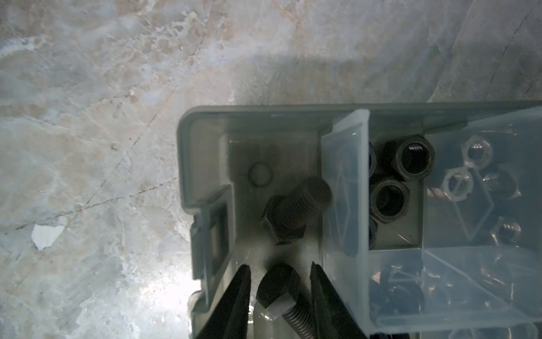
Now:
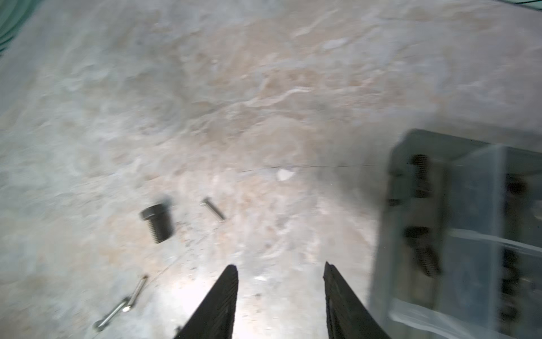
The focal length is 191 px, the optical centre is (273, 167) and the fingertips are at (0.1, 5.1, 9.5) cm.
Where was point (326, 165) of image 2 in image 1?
[118, 197]
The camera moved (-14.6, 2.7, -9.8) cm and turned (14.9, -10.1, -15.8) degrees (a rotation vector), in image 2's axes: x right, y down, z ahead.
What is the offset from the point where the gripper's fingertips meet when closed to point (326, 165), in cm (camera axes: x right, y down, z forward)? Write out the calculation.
Match in image 1: (118, 197)
Lens distortion: small
Corrected for the turn = (118, 197) rotated by (-14.9, 10.1, 15.8) degrees = (153, 206)
Shift in x = 153 - 326 = -173 px
Pixels from centre = 153 - 273 = -120 px
Depth = (focal length · move right - pixels from centre · move ahead) / shift = (191 · (-14.6) - (-120) · (-9.8)) / (-173) = (-2788.6 - 1176) / (-173) = -3964.6 / (-173) = 22.9 cm
Right of the camera = (x - centre x) · depth / focal length = (326 - 273) · 22.9 / 191 = 6.4 cm
Down from the camera = (y - centre y) · depth / focal length = (165 - 167) · 22.9 / 191 = -0.2 cm
Offset = (right, down, depth) - fingertips = (6.4, -0.2, 22.9) - (0.1, 5.1, 9.5) = (6.3, -5.3, 13.4) cm
Between the fingers? no
